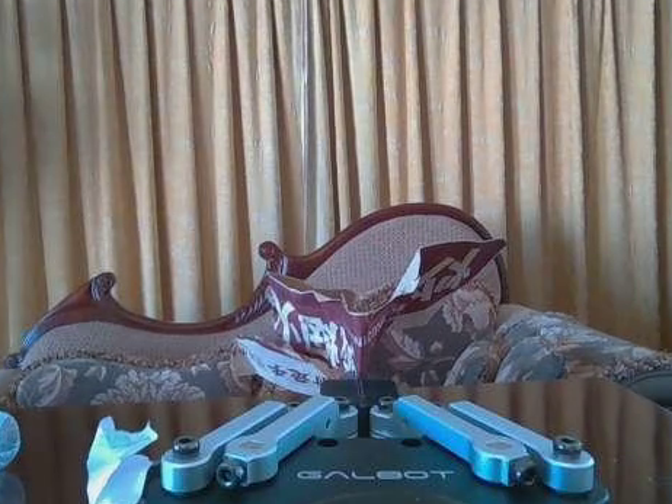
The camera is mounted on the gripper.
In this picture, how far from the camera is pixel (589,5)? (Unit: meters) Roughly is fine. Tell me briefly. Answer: Close to 2.5m.
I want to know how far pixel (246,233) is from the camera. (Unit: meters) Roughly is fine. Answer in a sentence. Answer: The depth is 2.5m.
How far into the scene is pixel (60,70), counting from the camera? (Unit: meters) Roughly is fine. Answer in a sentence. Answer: That's 2.4m.
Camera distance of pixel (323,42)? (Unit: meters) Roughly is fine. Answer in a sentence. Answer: I'd estimate 2.4m.
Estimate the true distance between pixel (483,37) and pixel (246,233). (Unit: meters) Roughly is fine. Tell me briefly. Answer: 1.3m
